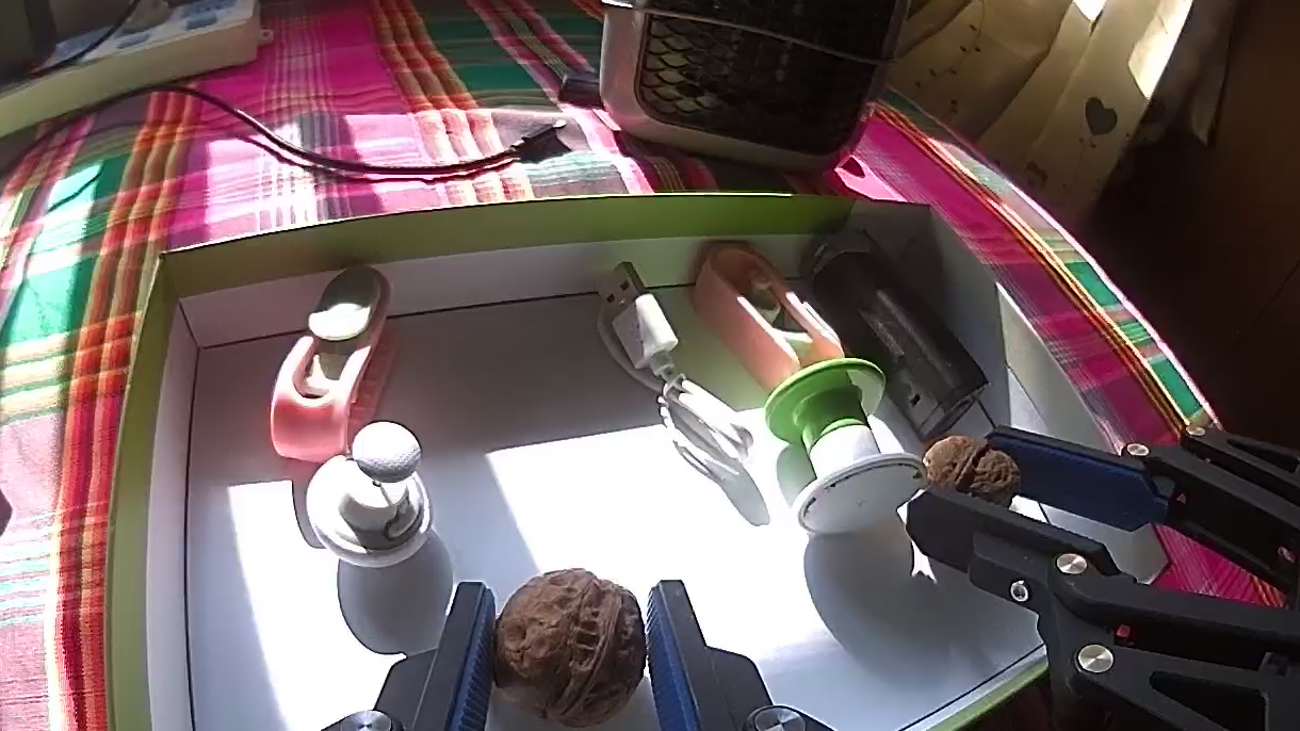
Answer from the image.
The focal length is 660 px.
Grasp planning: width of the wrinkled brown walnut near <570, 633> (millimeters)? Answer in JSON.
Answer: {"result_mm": 27}
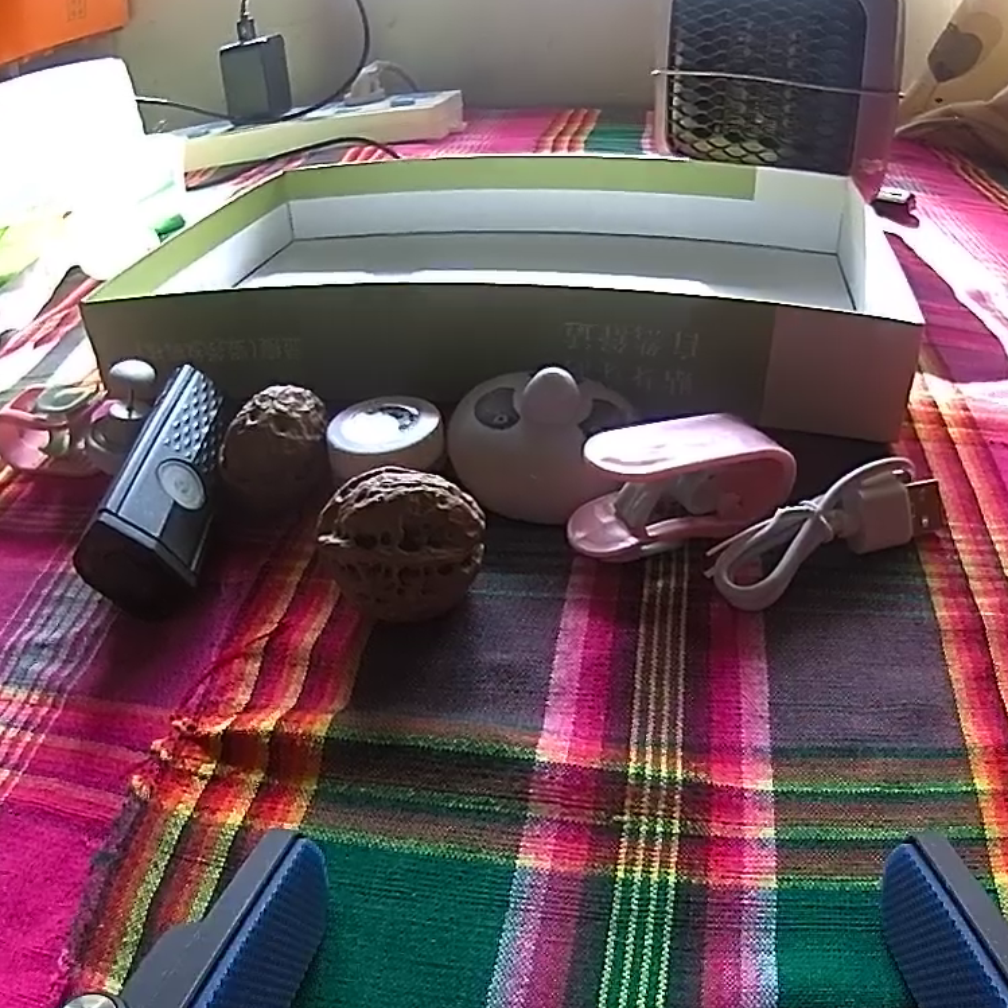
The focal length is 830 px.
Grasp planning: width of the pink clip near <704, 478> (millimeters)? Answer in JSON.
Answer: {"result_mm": 25}
